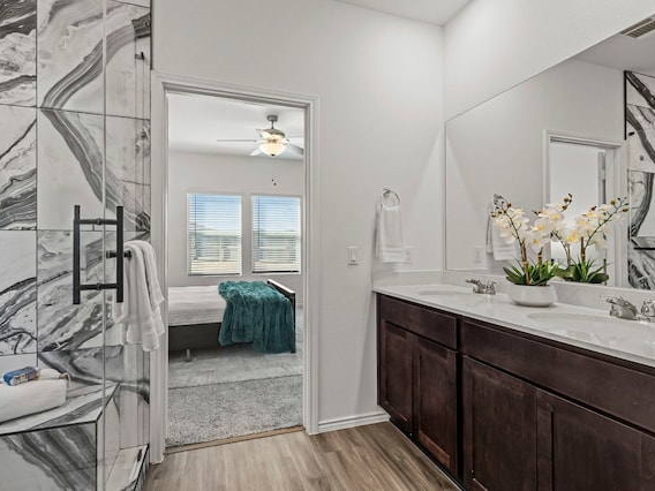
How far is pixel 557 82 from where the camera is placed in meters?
2.06

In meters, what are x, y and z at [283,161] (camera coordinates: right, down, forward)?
(-0.84, -1.58, 7.24)

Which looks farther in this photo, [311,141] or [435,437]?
[311,141]

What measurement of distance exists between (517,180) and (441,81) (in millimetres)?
1061

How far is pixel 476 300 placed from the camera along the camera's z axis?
2225mm

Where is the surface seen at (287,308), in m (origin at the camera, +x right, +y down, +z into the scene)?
(-0.44, 0.70, 4.29)

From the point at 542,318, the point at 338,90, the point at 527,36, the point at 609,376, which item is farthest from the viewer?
the point at 338,90

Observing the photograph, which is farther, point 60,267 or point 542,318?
point 542,318

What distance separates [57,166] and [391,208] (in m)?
1.94

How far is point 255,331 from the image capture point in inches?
163

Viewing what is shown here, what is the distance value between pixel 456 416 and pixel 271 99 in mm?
2112

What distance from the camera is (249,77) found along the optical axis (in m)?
2.41

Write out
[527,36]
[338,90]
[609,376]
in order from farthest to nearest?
[338,90]
[527,36]
[609,376]

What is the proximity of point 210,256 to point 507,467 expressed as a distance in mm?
5929

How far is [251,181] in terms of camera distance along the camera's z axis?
6.98 metres

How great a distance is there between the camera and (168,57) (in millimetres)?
2238

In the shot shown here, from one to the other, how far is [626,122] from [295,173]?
5.91m

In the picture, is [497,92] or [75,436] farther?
[497,92]

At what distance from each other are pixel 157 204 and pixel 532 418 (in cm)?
212

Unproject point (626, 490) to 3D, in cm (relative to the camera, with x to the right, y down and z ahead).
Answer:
(88, 72, 113)

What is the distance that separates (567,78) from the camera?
2.01 m

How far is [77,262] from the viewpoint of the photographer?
4.20ft

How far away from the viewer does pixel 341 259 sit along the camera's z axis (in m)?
2.63
